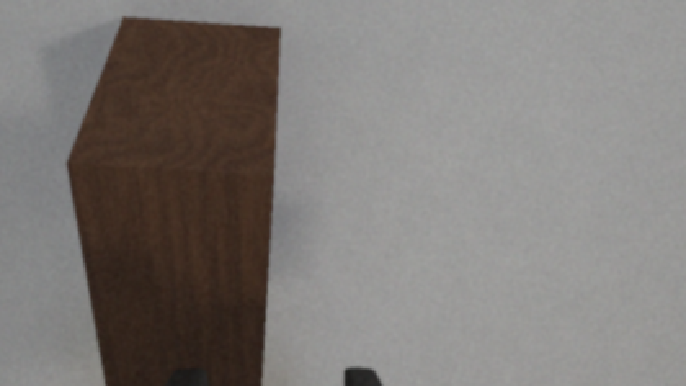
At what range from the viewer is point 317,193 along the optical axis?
19.9 centimetres

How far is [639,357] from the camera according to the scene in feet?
0.821

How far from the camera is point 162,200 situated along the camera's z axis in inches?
5.09

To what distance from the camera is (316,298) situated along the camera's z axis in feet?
0.740

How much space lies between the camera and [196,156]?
128 mm

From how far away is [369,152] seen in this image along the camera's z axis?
19.1cm

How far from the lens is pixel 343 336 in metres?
0.237

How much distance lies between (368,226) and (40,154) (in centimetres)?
8.9

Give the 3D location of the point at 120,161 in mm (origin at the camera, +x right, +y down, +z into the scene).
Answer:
(-38, -5, 125)

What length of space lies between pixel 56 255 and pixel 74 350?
0.043 meters

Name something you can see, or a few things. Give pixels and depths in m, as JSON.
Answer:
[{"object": "block", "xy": [180, 205], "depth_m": 0.130}]

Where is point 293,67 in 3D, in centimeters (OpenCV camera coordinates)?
(-1.2, -2.9, 17.5)

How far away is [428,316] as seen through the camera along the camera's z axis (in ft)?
0.764

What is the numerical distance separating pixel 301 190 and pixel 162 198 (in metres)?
0.072
